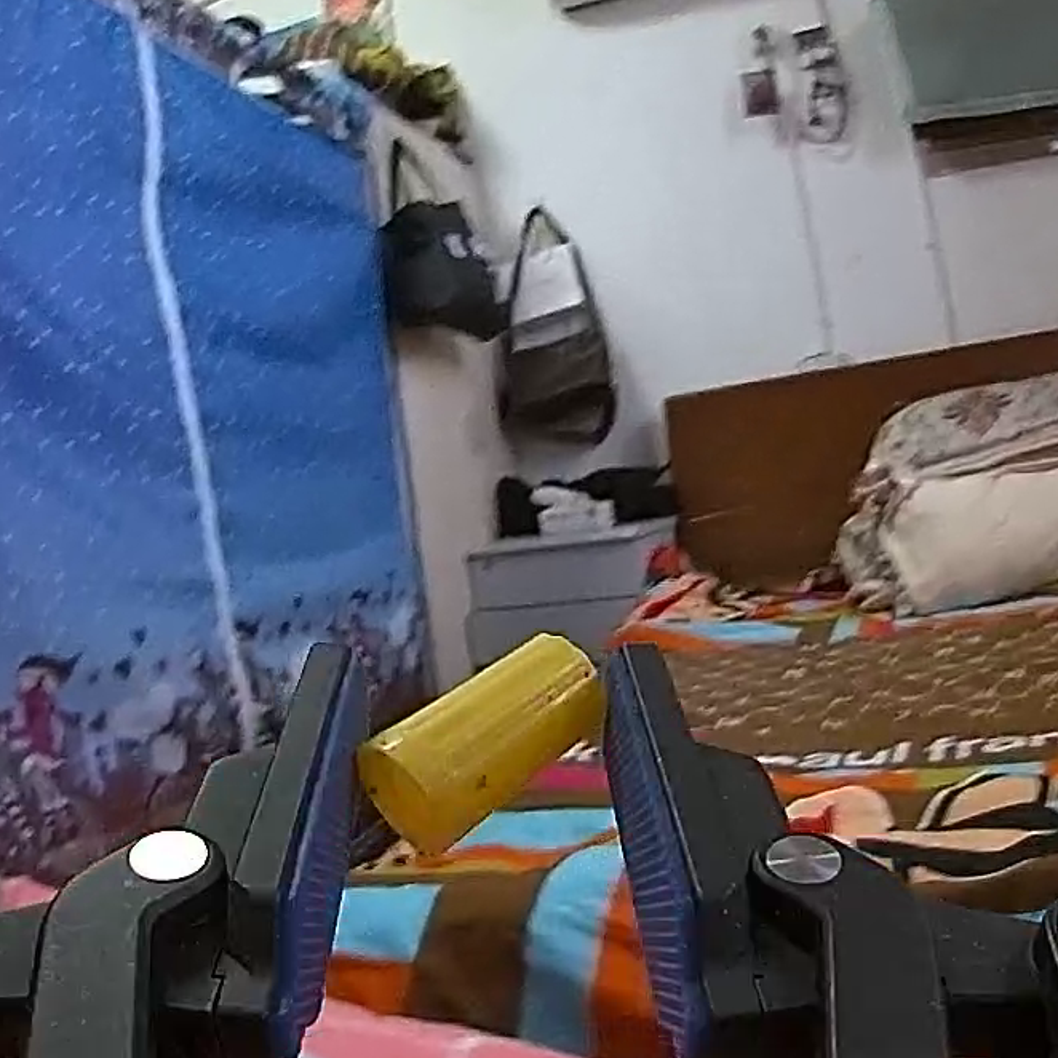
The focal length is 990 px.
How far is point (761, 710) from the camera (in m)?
1.233
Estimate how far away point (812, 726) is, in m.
1.102
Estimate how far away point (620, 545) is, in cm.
219.5
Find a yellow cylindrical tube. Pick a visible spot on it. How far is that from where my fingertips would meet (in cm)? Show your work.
Where the fingertips would meet: at (476, 687), depth ≈ 12.9 cm
Yellow cylindrical tube: at (465, 751), depth ≈ 10.3 cm
Ahead = object depth − fingertip depth = 10.3 − 12.9 = -2.6 cm
Right of the fingertips ≈ -0.1 cm
Down from the fingertips ≈ 0.0 cm
Distance = √(ahead² + right² + down²) = √((-2.6)² + (-0.1)² + 0.0²) = 2.6 cm
